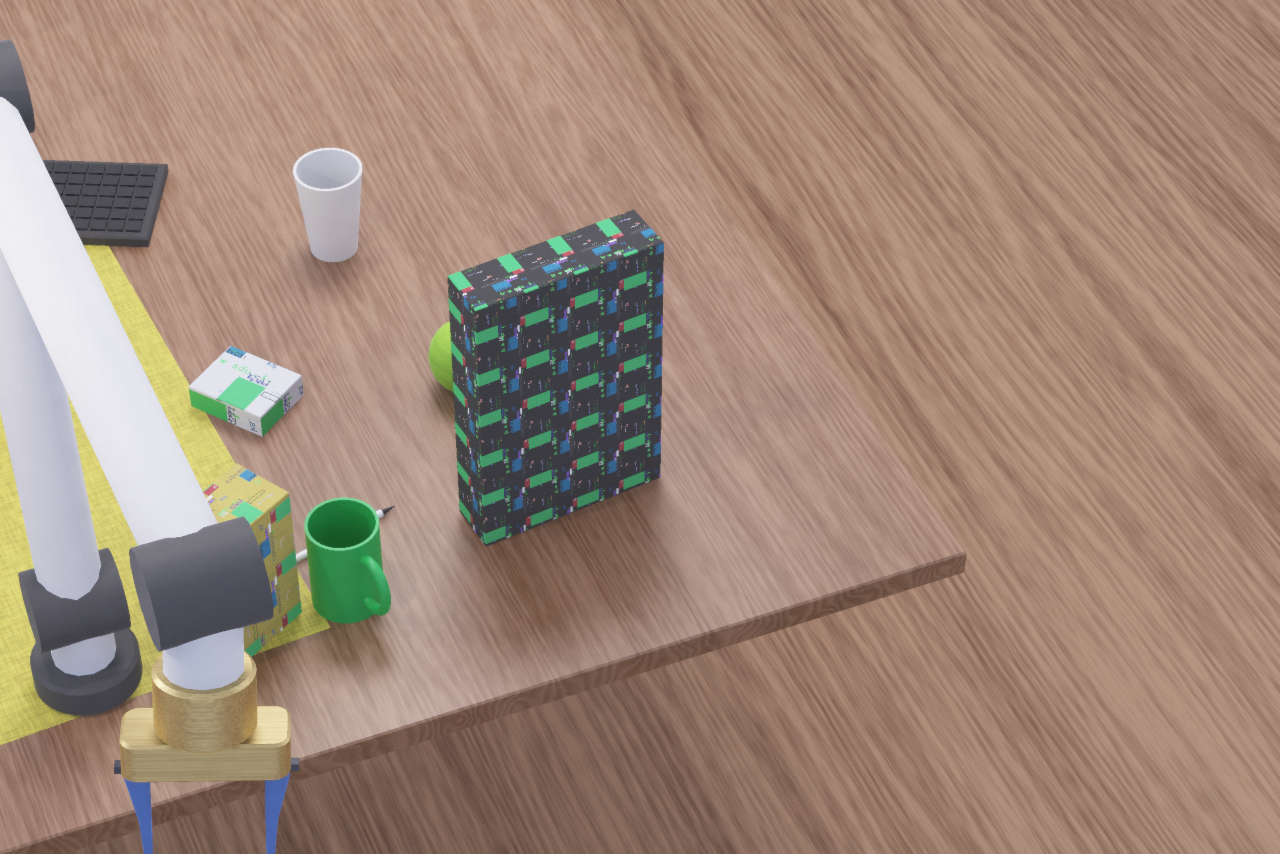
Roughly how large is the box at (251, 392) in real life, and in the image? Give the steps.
Physical size ≈ 9.6 cm
Opposite edges: (203, 372), (288, 408)
Size in pixels = √((288 - 203)² + (408 - 372)²) = 92 px
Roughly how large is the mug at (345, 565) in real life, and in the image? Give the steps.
Physical size ≈ 11.7 cm
Opposite edges: (335, 498), (355, 621)
Size in pixels = √((355 - 335)² + (621 - 498)²) = 125 px
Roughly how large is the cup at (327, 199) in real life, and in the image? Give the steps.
Physical size ≈ 12.0 cm
Opposite edges: (327, 148), (327, 261)
Size in pixels = 261 - 148 = 113 px
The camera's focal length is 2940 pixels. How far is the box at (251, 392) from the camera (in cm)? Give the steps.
Depth = focal length × physical size / size in pixels = 2940 × 9.6 / 92 = 306.8 cm
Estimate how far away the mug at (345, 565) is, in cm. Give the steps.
Depth = focal length × physical size / size in pixels = 2940 × 11.7 / 125 = 275.2 cm
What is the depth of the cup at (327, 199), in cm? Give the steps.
Depth = focal length × physical size / size in pixels = 2940 × 12.0 / 113 = 312.2 cm
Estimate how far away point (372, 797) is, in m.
3.581
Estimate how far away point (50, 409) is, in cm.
248.1
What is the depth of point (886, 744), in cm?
364.7
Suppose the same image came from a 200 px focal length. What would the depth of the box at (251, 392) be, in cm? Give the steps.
Depth = focal length × physical size / size in pixels = 200 × 9.6 / 92 = 20.9 cm
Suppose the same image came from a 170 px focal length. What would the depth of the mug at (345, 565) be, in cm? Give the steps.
Depth = focal length × physical size / size in pixels = 170 × 11.7 / 125 = 15.9 cm
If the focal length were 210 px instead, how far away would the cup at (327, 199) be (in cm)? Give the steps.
Depth = focal length × physical size / size in pixels = 210 × 12.0 / 113 = 22.3 cm
